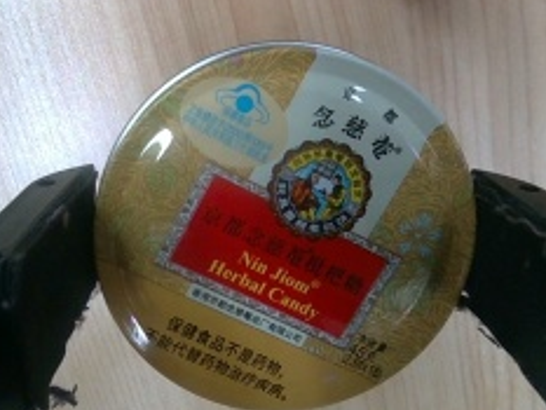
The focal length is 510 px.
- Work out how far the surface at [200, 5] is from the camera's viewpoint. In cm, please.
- 16.4 cm.
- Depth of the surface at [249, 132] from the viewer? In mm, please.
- It's roughly 81 mm from the lens.
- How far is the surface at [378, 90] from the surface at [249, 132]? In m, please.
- roughly 0.021 m
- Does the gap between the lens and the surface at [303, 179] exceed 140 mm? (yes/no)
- No.
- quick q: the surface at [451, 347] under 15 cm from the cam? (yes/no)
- No.
